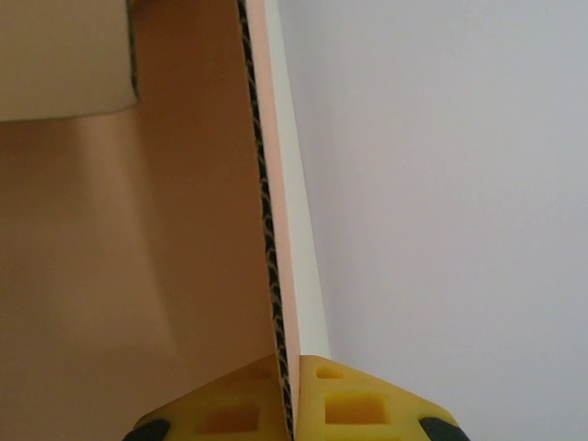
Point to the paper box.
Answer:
[112, 264]

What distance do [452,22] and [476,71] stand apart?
0.05 m

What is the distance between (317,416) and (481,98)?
40.5cm

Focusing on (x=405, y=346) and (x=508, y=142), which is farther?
(x=405, y=346)

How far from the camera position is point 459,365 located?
520 mm

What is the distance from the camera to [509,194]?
420mm

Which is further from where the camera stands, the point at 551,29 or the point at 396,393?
the point at 551,29

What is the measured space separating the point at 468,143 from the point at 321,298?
262mm

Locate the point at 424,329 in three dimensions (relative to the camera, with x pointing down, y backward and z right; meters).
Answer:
(0.141, -0.513, 0.169)

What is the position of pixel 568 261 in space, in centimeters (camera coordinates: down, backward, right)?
(4.4, -42.9, 29.6)

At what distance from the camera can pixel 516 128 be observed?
39.4 cm

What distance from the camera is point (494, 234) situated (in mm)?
441

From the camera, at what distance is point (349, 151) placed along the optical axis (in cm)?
44.5

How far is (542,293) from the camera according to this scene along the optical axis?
1.479 ft

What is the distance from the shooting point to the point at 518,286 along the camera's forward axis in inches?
17.94

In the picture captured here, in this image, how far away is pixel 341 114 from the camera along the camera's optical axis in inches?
17.00

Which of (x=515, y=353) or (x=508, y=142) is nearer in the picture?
(x=508, y=142)

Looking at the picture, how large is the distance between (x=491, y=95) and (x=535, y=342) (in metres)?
0.30
